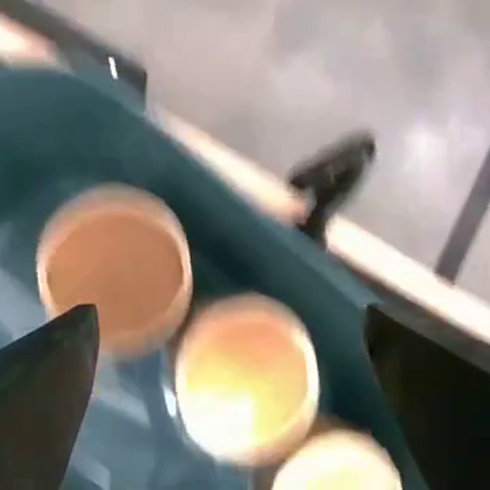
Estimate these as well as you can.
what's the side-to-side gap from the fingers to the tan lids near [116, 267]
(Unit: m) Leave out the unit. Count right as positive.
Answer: -0.041
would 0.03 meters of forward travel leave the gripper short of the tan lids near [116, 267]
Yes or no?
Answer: yes
